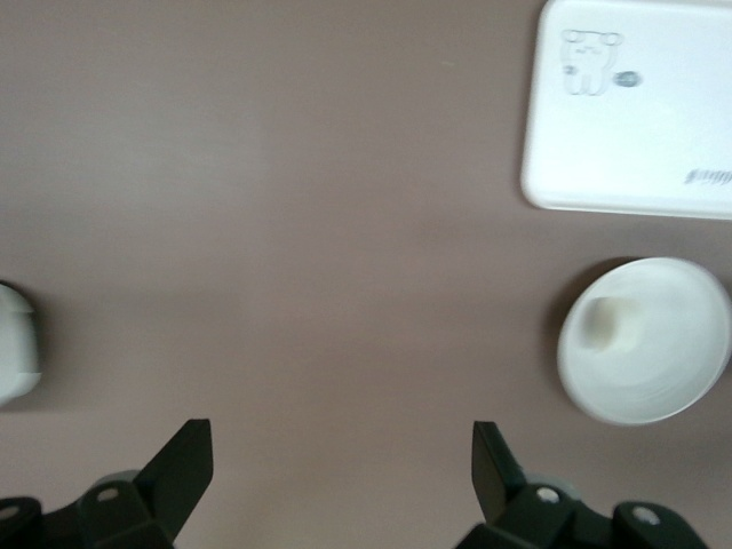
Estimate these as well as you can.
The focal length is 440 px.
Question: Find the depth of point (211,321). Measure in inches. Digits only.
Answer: 19.8

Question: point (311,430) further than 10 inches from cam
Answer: Yes

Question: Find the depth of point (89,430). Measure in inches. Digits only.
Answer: 20.5

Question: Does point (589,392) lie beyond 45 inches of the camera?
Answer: No

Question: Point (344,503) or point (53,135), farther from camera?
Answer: point (344,503)

